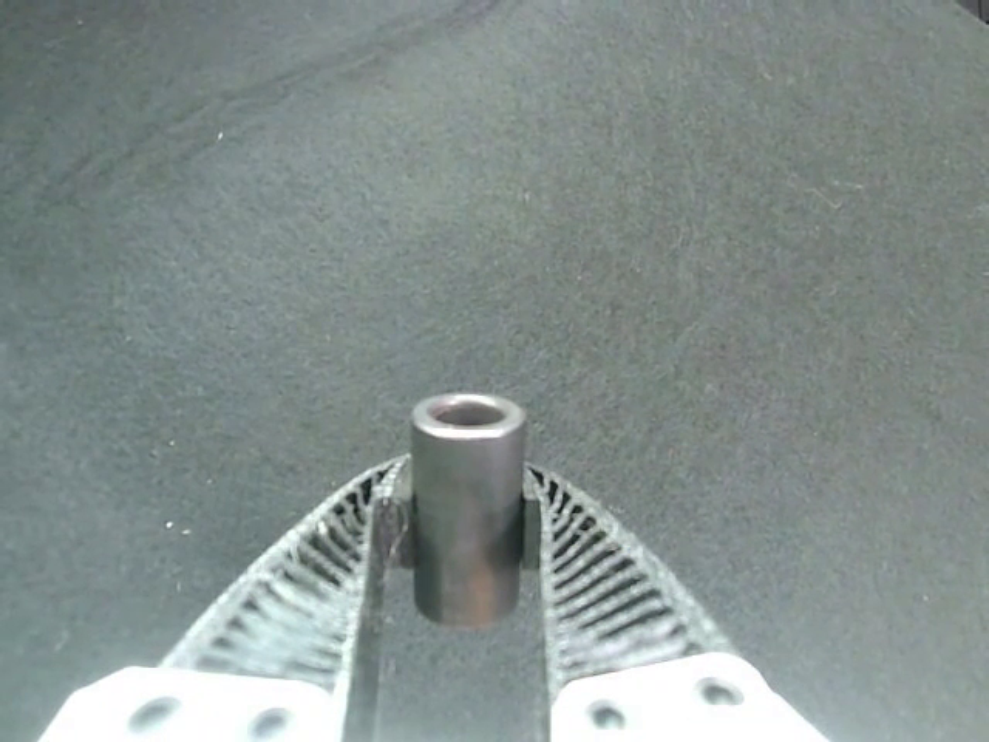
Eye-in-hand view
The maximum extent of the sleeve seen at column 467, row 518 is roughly 0.04 metres.
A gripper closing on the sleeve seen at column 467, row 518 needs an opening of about 0.02 metres.
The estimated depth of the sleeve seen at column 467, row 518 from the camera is 0.12 metres.
